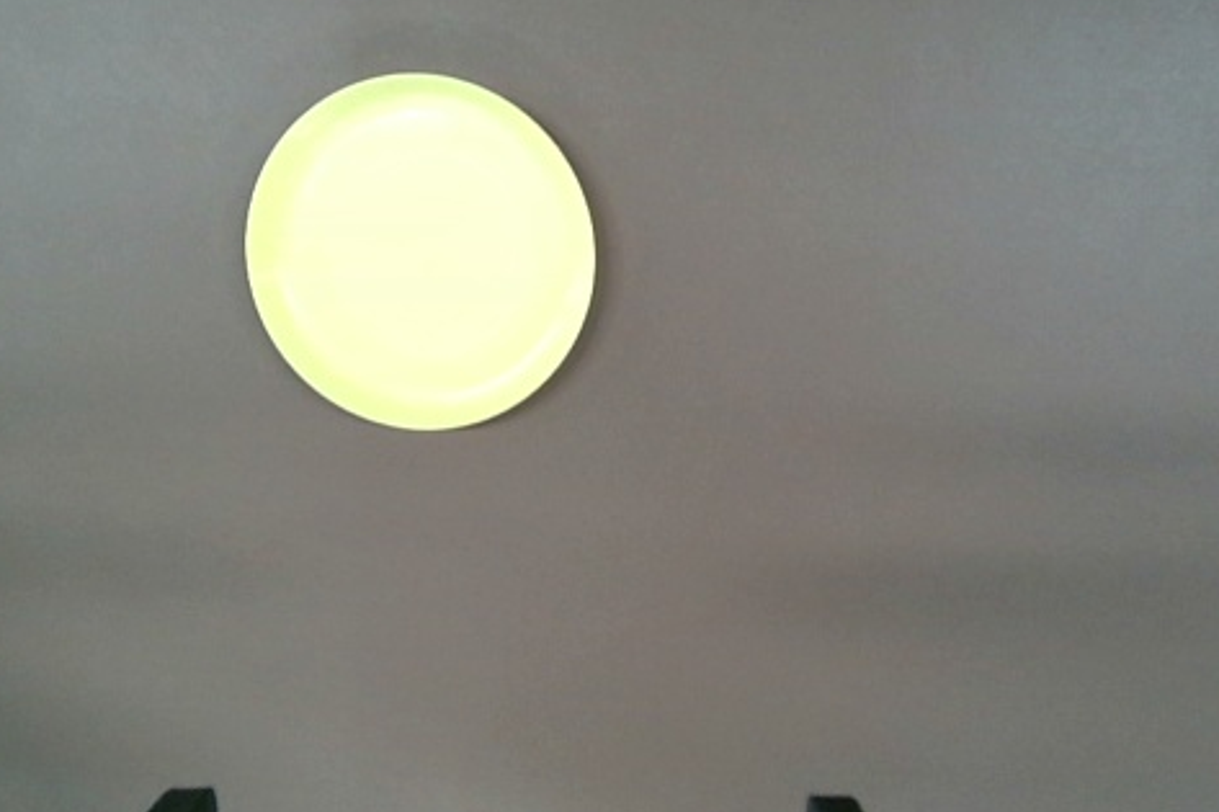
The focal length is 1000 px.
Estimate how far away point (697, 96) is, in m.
0.517
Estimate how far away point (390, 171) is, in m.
0.527
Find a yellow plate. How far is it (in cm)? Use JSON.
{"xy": [418, 235], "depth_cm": 53.5}
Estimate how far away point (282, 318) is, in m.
0.541
